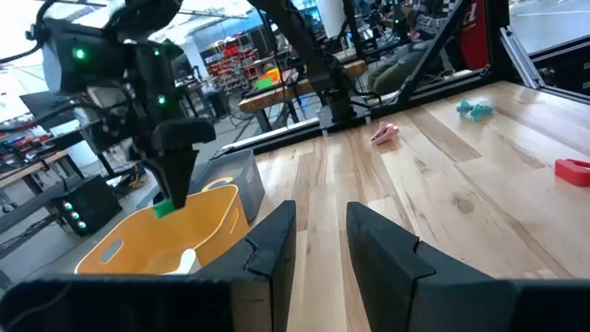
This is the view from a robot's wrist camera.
> For the surface at (208, 41) and the surface at (405, 63), which is farther from the camera? Answer in JSON.
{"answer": "surface at (208, 41)"}
> For the surface at (271, 242) and the surface at (456, 82), which is farther from the camera? Answer in JSON.
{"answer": "surface at (456, 82)"}
> For the surface at (384, 100) and the surface at (490, 124), which is farther from the camera? Answer in JSON.
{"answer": "surface at (384, 100)"}
> Checking: how far is the surface at (413, 122) from my camera right now? Answer in centimeters. Answer in JSON.
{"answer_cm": 63.5}
